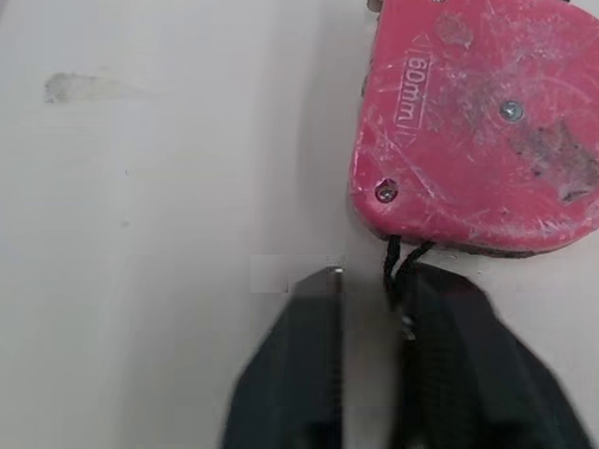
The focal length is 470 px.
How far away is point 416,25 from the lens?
0.342 feet

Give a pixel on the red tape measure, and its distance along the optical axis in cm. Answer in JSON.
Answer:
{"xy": [497, 117], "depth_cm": 9.7}

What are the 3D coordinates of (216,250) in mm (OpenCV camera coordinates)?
(-20, 6, 112)

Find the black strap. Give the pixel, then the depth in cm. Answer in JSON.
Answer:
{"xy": [395, 261], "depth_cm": 10.2}

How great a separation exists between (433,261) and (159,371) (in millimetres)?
66

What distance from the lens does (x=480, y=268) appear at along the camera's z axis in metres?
0.104

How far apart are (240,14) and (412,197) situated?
0.251ft

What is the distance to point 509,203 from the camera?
3.67 inches

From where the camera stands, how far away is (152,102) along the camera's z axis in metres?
0.127

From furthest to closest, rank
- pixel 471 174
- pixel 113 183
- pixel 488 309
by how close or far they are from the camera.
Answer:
pixel 113 183 → pixel 471 174 → pixel 488 309

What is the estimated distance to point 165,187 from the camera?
119mm

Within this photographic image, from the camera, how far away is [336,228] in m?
0.111

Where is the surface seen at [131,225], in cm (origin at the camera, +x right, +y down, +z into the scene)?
(-4.1, 0.0, 11.7)

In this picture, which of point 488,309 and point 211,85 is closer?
point 488,309

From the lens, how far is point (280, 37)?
129 mm

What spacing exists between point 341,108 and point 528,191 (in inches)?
2.00

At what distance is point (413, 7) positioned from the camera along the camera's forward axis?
0.344 ft

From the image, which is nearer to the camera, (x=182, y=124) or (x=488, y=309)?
(x=488, y=309)
